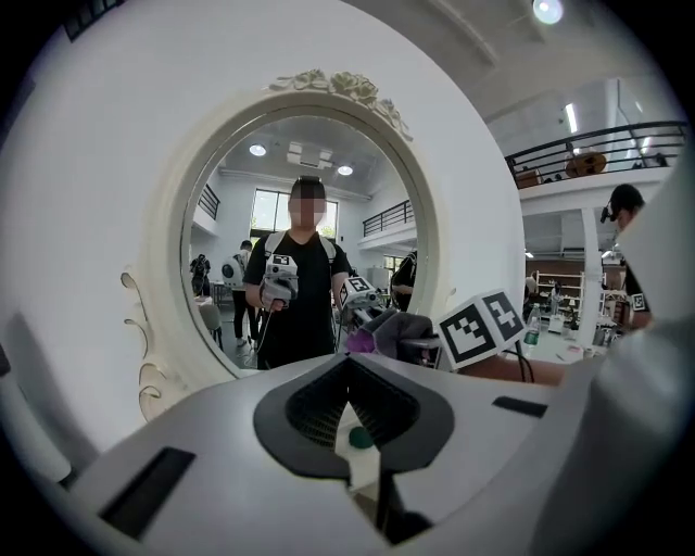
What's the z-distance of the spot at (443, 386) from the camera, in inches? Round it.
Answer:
2in.
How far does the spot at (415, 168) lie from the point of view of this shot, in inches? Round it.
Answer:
12in.
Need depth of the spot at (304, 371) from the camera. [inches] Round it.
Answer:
3in.
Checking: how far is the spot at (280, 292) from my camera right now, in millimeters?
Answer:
421mm.
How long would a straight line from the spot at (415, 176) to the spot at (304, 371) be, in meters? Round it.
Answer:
0.41m.
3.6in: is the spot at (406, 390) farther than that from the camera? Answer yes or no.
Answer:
No.
